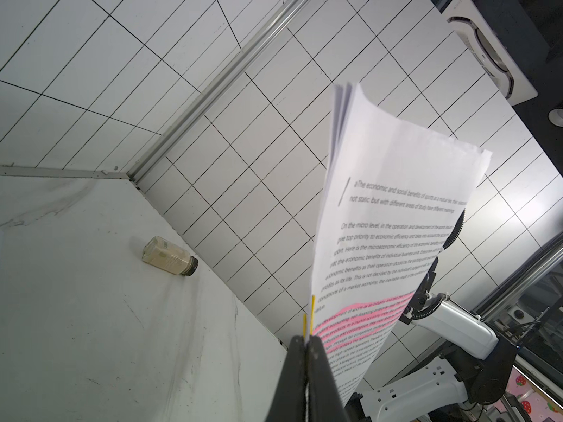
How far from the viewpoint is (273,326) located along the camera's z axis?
0.731 metres

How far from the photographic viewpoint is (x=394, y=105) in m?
0.628

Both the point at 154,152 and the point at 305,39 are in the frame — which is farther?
the point at 154,152

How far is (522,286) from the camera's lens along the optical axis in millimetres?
599

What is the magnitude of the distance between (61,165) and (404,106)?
2.685ft

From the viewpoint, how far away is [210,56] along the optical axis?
23.24 inches

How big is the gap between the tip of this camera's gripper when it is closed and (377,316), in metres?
0.071

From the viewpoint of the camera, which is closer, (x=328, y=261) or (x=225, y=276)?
(x=328, y=261)

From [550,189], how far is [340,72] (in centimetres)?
65.6

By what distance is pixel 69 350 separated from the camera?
0.316m

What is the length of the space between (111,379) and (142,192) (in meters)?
0.515

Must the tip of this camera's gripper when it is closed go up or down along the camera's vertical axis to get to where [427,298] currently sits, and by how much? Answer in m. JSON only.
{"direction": "down", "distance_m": 0.082}

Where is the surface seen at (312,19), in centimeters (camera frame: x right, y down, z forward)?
(8.8, -48.4, 63.6)

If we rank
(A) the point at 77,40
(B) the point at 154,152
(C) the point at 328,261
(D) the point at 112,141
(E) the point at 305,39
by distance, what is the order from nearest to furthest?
1. (C) the point at 328,261
2. (A) the point at 77,40
3. (D) the point at 112,141
4. (E) the point at 305,39
5. (B) the point at 154,152

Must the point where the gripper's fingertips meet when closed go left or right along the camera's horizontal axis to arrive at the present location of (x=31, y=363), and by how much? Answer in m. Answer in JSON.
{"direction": "left", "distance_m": 0.280}

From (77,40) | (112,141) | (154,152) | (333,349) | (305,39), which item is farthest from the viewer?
(154,152)

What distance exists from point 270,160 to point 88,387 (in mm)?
546

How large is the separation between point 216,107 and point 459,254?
2.620ft

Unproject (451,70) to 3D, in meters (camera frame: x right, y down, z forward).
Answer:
(0.461, -0.356, 0.600)

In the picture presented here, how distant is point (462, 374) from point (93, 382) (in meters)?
0.582

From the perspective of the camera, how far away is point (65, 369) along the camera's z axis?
30.0 cm

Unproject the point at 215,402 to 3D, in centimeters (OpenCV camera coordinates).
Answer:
(-10.9, 30.4, 41.1)

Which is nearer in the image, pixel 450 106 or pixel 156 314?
pixel 156 314

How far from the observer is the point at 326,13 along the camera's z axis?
63.0cm

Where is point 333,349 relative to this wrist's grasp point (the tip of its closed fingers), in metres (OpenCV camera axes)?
(0.021, 0.022, 0.036)

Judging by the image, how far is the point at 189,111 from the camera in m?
0.688

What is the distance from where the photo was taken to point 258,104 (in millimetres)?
675
